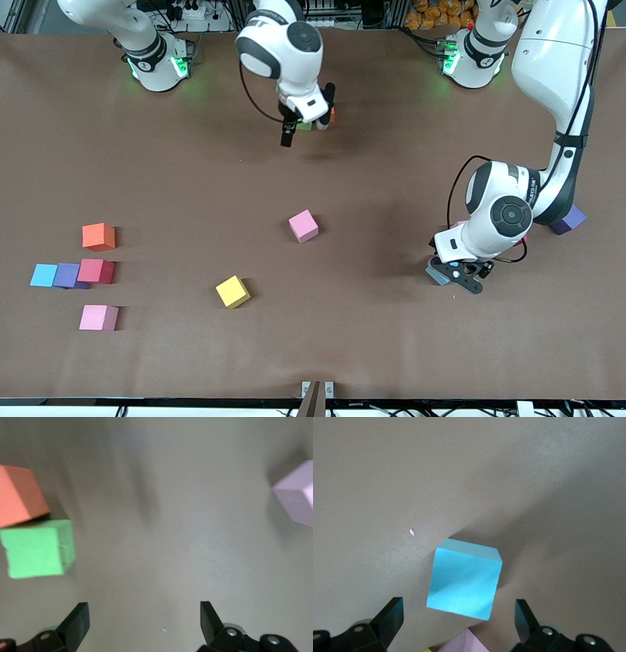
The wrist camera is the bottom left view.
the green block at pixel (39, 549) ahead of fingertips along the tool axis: 5.7cm
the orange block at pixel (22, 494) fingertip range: 17.7cm
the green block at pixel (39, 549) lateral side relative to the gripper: left
